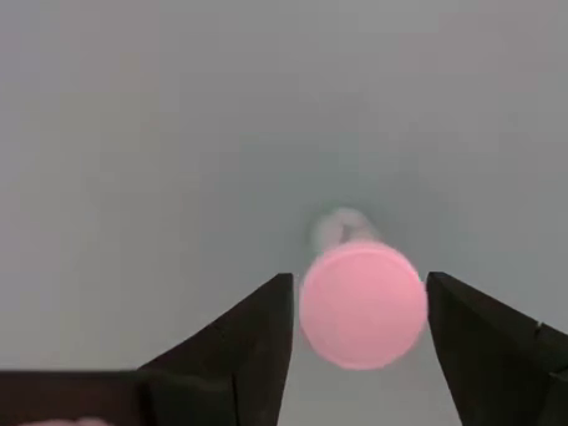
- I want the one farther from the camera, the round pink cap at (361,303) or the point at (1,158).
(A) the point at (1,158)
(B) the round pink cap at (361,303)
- A
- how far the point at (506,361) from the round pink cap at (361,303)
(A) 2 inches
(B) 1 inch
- B
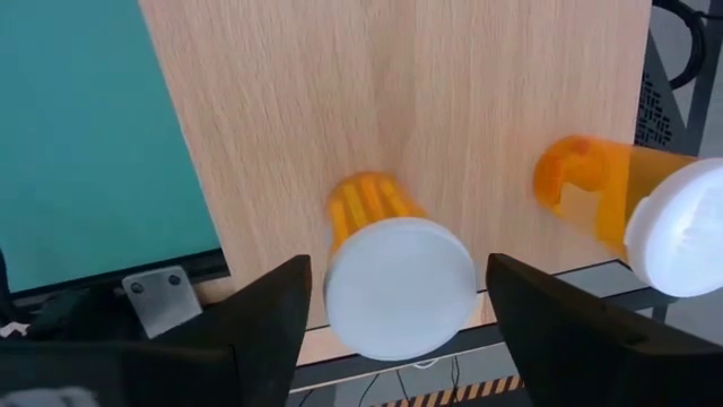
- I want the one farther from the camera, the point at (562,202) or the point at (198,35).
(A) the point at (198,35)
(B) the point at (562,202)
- B
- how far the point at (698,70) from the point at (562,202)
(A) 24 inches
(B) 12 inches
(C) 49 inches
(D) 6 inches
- C
